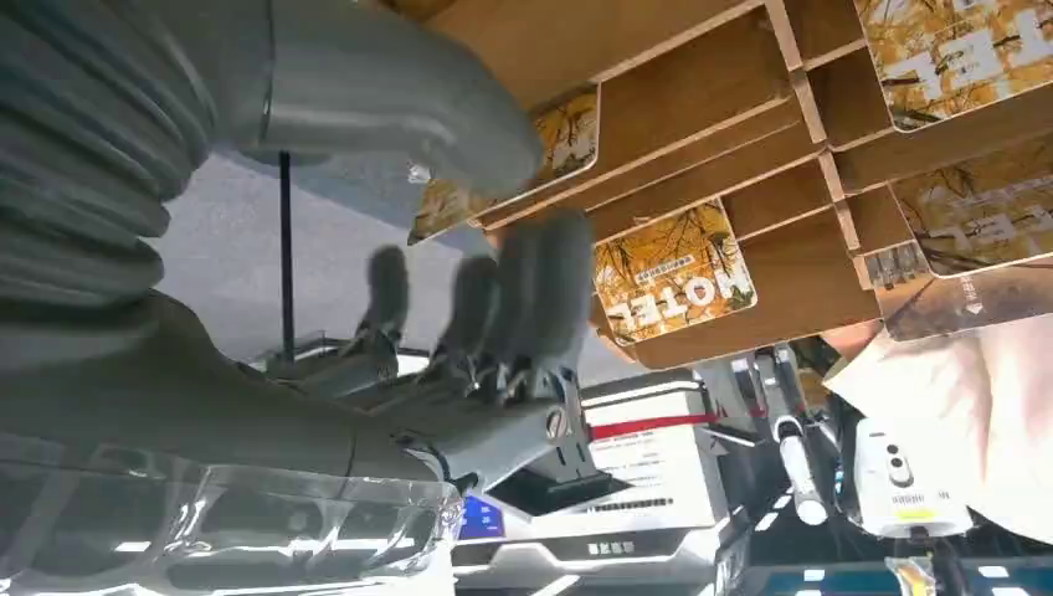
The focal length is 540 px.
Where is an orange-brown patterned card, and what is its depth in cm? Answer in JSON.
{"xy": [674, 282], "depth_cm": 19.2}
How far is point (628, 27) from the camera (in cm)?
13.1
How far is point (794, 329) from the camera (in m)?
0.21
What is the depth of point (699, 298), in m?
0.19
